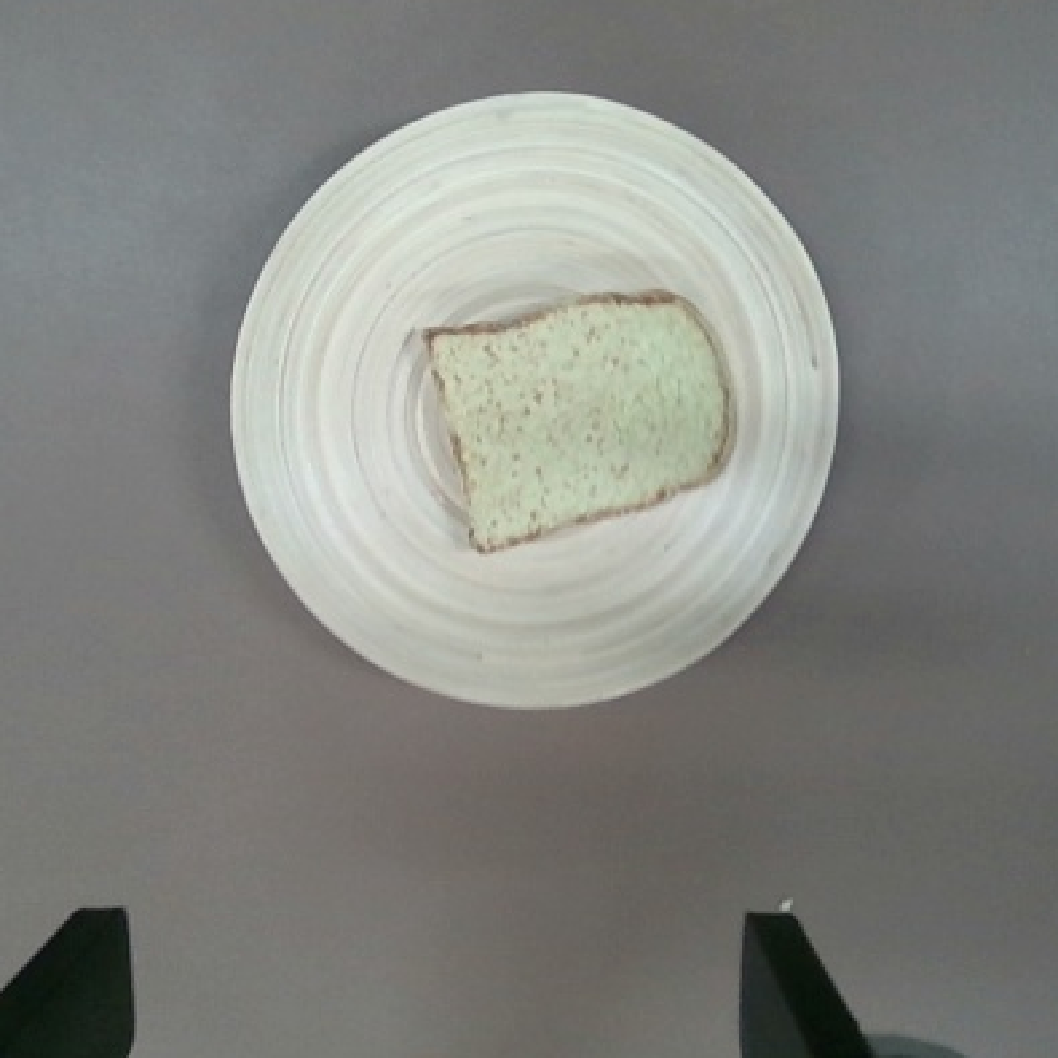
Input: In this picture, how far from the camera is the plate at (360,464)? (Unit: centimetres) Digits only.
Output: 53.9
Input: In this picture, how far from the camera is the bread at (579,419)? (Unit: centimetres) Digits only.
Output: 52.7
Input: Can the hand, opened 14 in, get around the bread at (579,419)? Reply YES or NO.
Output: YES
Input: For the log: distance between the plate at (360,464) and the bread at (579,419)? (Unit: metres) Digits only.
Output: 0.116
